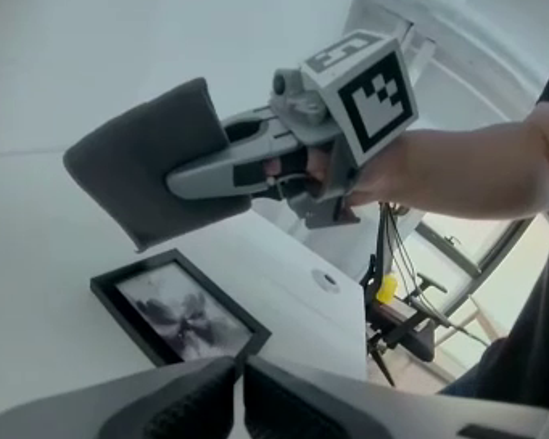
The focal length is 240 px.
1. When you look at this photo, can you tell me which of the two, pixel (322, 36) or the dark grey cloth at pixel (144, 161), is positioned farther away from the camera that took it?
pixel (322, 36)
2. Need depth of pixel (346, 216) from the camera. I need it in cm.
23.4 cm
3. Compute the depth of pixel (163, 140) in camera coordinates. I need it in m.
0.155 m
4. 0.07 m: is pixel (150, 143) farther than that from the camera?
yes
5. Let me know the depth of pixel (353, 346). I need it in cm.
32.6 cm
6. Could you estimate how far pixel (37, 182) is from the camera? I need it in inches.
9.4 in
